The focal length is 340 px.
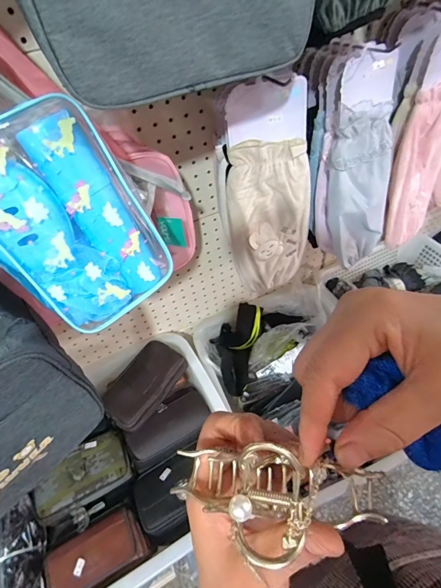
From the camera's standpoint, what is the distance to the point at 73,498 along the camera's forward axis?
600 millimetres

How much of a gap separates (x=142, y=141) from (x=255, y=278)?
282 millimetres

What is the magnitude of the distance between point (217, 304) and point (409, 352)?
682 millimetres

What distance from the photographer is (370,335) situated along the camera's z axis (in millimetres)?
155

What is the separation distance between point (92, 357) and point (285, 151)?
1.901 ft

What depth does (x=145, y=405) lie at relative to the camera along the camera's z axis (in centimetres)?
68.0

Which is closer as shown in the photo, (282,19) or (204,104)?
(282,19)

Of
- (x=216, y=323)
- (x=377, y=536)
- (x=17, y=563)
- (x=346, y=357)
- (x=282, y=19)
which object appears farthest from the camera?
(x=216, y=323)

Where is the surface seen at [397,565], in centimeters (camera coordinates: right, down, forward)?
(20.1, 30.8, 38.3)

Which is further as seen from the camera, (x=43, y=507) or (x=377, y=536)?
(x=43, y=507)

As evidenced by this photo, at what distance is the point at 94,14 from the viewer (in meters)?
0.239

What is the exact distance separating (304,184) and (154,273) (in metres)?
0.283

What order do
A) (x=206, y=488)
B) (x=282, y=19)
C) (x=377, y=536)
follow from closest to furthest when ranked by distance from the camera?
1. (x=206, y=488)
2. (x=282, y=19)
3. (x=377, y=536)

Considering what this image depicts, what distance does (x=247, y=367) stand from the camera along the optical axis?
0.757 metres

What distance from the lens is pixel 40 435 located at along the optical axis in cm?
37.6

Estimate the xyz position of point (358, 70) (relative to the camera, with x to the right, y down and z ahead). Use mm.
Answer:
(186, -302, 456)

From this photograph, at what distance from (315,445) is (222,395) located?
56.7 cm

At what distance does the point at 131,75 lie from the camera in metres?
0.271

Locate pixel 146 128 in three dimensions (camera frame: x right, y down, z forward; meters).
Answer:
(-0.106, -0.239, 0.485)

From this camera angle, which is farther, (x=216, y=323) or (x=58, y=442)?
(x=216, y=323)

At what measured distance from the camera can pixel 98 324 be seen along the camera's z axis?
36.9 centimetres

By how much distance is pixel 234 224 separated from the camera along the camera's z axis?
525 mm

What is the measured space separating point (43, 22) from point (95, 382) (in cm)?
67.6
